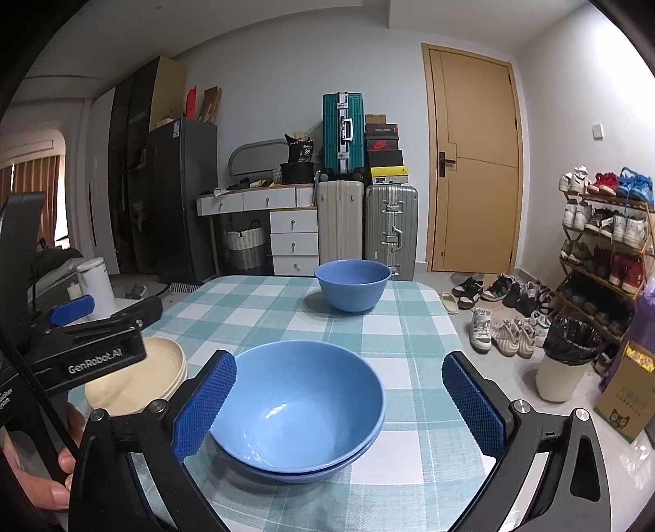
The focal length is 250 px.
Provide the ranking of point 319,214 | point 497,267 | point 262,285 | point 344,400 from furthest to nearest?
point 497,267 → point 319,214 → point 262,285 → point 344,400

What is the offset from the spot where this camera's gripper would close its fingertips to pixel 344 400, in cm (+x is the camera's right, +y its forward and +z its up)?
(0.4, 13.1, -9.4)

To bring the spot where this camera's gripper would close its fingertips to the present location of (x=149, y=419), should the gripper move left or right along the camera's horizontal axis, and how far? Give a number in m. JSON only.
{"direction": "left", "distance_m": 0.063}

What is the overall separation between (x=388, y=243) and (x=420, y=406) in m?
1.395

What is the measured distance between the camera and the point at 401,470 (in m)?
0.207

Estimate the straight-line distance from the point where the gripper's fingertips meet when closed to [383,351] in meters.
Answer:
0.307

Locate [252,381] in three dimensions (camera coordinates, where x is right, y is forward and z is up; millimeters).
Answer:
(-99, 260, -112)

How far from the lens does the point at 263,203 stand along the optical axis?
1.636m

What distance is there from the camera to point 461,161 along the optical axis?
1.766 m

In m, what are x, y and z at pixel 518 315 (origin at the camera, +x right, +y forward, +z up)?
(1.180, 1.336, -0.209)

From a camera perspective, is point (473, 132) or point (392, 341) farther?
point (473, 132)

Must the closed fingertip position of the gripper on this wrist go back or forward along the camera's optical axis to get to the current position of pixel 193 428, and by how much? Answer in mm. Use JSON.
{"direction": "back", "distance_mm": 62}

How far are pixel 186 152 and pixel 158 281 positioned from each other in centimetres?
123.7

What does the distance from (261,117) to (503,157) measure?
218.6 centimetres

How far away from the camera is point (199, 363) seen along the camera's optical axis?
37.2cm

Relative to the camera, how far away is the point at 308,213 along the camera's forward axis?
1637 millimetres

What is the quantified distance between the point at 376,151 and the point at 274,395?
1670 millimetres

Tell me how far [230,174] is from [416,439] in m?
2.363

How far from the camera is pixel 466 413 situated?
81mm

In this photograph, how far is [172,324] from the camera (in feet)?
1.587

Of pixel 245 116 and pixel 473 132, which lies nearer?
pixel 473 132

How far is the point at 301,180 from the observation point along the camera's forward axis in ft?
5.278

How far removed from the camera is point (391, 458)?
22.4 cm

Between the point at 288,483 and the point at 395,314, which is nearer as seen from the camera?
the point at 288,483

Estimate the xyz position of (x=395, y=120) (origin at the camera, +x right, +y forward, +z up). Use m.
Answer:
(0.464, 1.715, 1.339)

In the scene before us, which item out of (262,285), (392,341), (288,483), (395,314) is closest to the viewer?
(288,483)

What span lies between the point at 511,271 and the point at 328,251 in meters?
1.777
